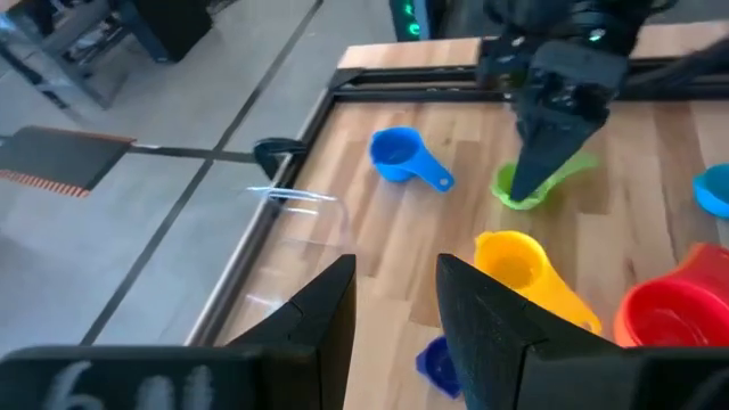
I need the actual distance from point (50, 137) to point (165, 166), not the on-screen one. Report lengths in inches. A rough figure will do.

Best guess: 61 in.

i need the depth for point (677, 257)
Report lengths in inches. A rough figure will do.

It's 15 in away.

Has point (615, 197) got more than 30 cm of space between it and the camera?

yep

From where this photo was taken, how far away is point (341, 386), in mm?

The depth is 79 mm.

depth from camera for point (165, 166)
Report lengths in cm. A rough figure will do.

Around 236 cm.

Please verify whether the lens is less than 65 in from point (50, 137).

nope

